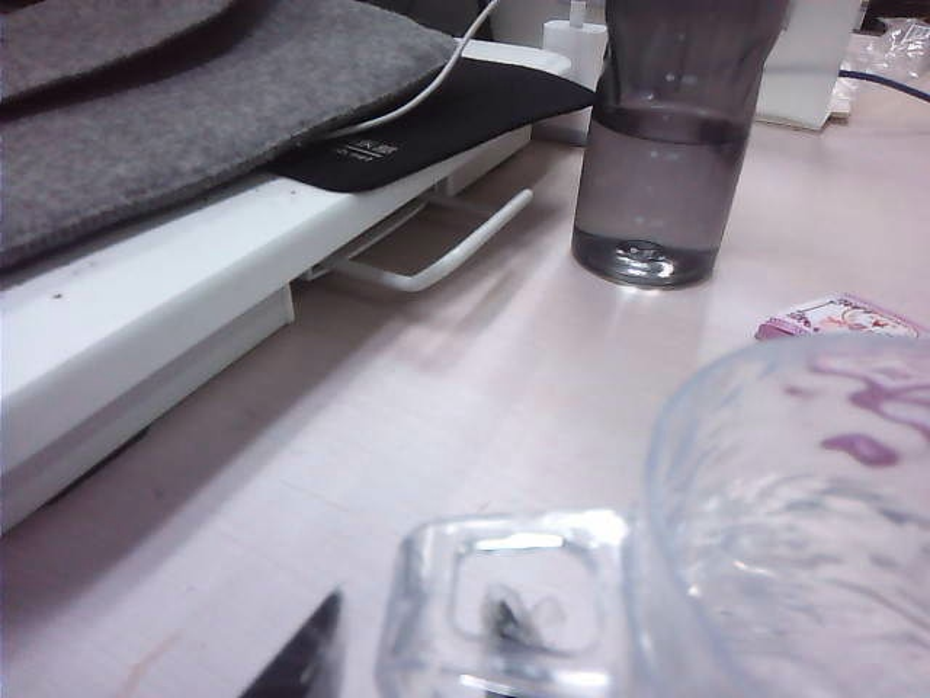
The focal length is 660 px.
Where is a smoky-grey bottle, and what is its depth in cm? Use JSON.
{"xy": [686, 58], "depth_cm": 25.6}
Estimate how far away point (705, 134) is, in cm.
27.2
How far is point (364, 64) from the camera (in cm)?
29.3
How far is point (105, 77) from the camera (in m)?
0.277
